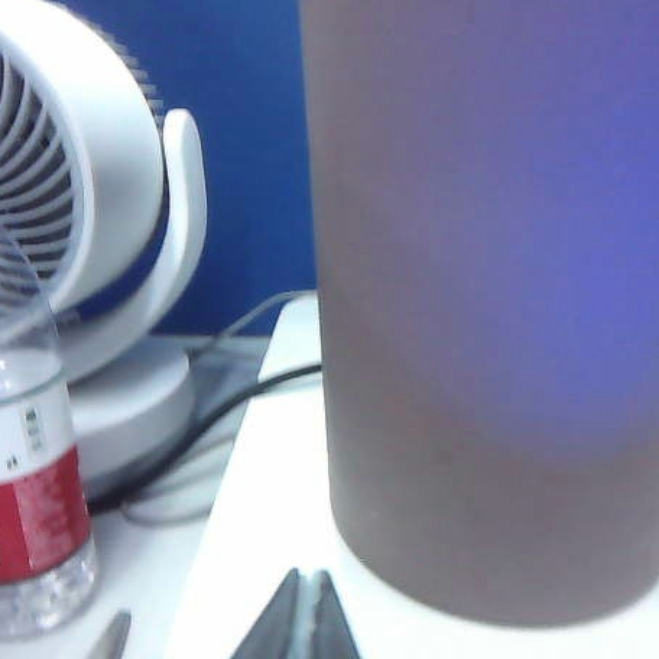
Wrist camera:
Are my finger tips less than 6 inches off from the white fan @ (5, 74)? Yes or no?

No.

